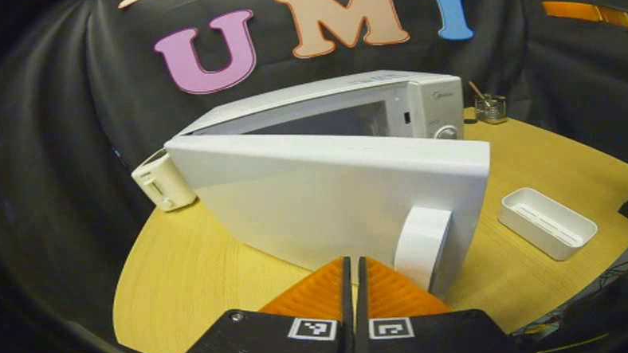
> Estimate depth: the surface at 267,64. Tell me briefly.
Relative to the camera, the surface at 267,64 sits at a depth of 634 millimeters.
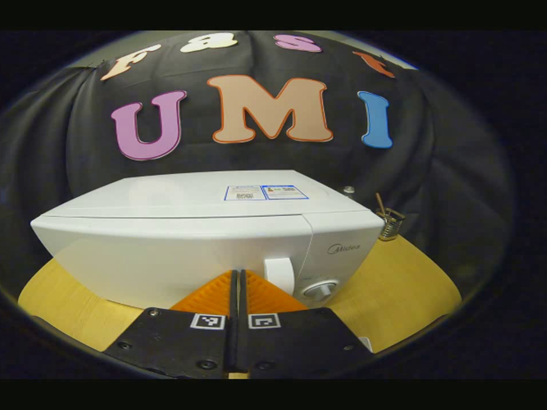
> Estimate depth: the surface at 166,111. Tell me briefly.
Relative to the camera, the surface at 166,111 sits at a depth of 398 millimeters.
